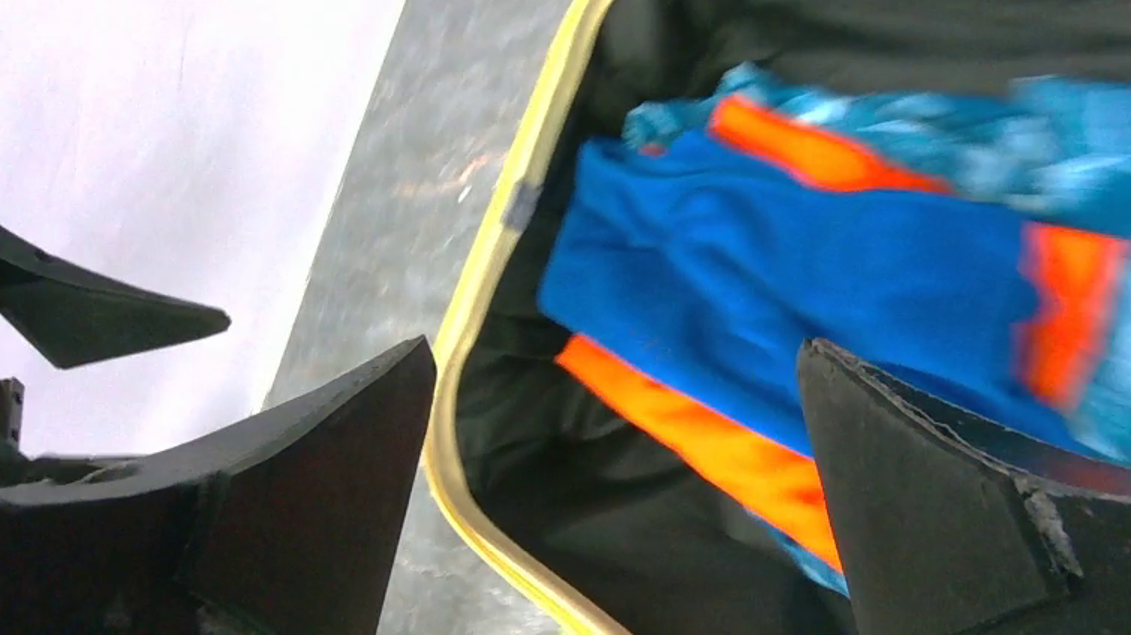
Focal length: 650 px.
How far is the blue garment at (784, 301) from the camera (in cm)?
36.1
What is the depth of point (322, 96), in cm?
73.3
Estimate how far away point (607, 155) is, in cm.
42.0
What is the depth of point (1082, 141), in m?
0.279
